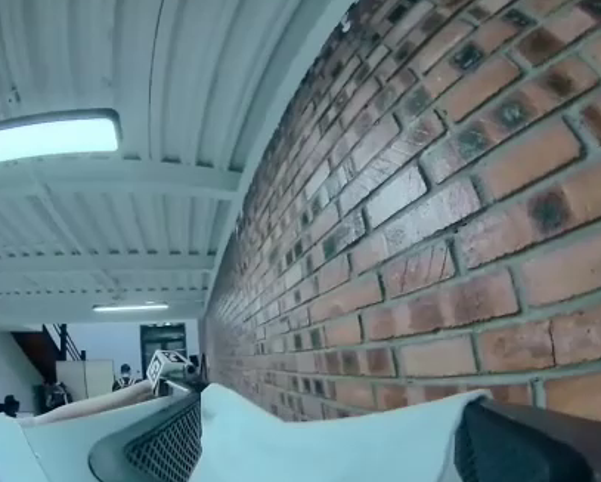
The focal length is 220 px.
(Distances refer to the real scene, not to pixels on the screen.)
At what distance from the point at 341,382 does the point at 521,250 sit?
0.378 metres

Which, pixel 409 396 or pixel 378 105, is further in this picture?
pixel 378 105

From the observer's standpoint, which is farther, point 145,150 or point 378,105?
point 145,150

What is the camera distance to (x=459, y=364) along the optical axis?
7.57 inches

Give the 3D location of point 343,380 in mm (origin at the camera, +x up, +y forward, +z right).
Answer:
(-273, 376, 83)

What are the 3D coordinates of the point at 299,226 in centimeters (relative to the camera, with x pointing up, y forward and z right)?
(3.9, 61.1, -0.4)

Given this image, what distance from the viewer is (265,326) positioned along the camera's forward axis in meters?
0.814

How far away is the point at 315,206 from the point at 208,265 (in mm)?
2609

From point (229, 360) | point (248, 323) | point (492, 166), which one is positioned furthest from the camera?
point (229, 360)

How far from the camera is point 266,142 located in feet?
3.217

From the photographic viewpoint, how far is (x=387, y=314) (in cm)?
30.7

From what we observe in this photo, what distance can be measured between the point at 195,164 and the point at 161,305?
2.617 metres

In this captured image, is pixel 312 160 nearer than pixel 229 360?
Yes

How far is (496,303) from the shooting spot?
17.5cm

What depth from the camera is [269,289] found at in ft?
2.597

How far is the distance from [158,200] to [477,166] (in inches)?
82.49

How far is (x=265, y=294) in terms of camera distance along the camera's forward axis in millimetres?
834

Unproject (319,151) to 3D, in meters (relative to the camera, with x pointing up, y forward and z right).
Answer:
(0.224, 0.553, 0.045)

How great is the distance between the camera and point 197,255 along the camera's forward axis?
276.7 cm

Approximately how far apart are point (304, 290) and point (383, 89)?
1.531 ft

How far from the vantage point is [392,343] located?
289 millimetres

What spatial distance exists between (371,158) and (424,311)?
0.270 meters

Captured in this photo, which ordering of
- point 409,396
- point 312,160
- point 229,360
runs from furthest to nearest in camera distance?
point 229,360 > point 312,160 > point 409,396
